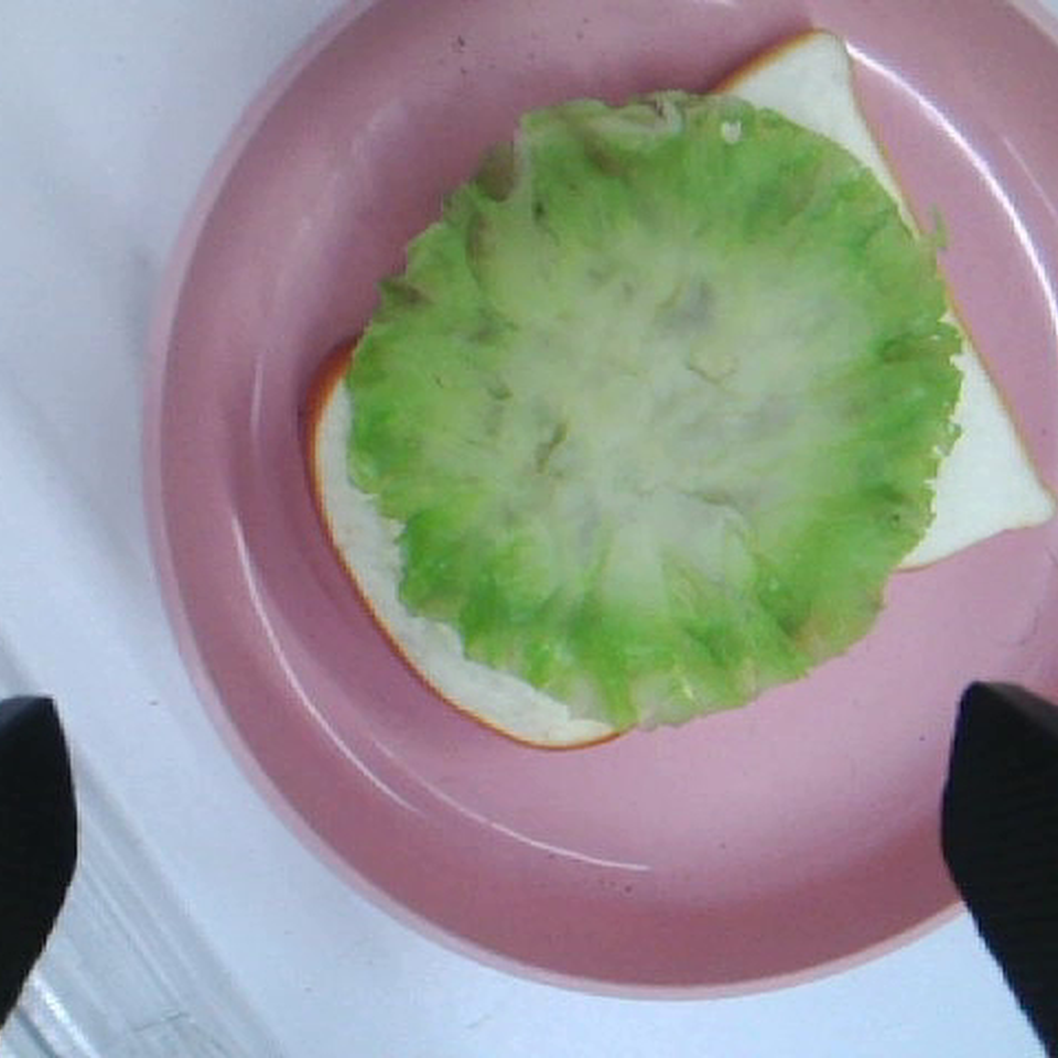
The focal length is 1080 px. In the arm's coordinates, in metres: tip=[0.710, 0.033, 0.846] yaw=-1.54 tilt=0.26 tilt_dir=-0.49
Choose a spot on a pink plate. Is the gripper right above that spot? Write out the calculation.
Pink plate: at (741, 849)
Going straight down, the gripper lands at: (442, 593)
Offset right in the picture ≈ 0.068 m
Offset up in the picture ≈ -0.063 m
Picture right, in the arm's axes = (cos(yaw), sin(yaw)) = (cos(-1.54), sin(-1.54)) = (0.031, -1.000)
Picture up, in the arm's axes = (-sin(yaw), cos(yaw)) = (1.000, 0.031)
Move = offset right × picture right + offset up × picture up = 0.068 × (0.031, -1.000) + (-0.063) × (1.000, 0.031) = (-0.061, -0.070) m
Target = tip + move = (0.710, 0.033) + (-0.061, -0.070) = (0.649, -0.037) m
Distance to move = √((-0.061)² + (-0.070)²) = 0.093 m
Lined up (within 0.02 m)? 0.093 ≥ 0.02, so no
